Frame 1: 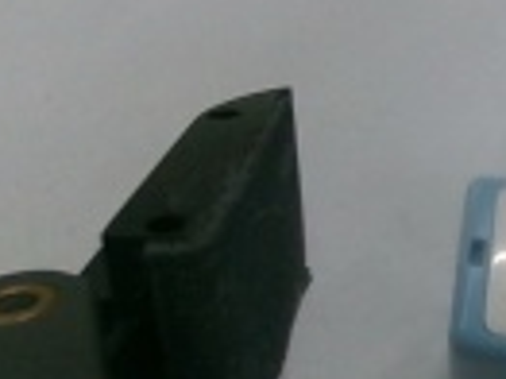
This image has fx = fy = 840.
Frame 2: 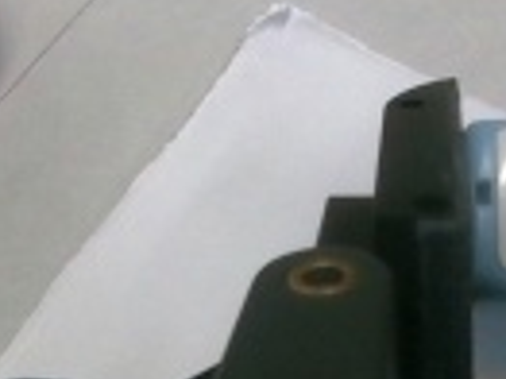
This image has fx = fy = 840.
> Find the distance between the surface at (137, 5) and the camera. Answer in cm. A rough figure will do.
Around 19 centimeters.
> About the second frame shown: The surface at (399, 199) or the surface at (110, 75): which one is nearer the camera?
The surface at (399, 199).
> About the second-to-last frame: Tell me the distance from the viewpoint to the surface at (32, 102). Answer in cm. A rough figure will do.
Around 19 centimeters.
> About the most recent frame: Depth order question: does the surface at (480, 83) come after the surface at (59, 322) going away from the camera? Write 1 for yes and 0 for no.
1
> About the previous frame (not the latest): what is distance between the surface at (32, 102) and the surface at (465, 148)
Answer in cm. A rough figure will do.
Around 9 centimeters.
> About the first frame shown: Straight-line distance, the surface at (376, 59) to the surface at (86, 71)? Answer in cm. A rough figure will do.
Around 6 centimeters.
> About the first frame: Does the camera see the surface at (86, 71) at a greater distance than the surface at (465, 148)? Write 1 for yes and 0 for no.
1
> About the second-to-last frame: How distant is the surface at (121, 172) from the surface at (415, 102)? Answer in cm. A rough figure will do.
Around 6 centimeters.
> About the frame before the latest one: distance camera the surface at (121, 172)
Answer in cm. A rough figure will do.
Around 17 centimeters.
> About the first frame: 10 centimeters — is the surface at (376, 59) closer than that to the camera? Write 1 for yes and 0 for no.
0
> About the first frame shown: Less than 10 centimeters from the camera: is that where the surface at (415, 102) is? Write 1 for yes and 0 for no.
0
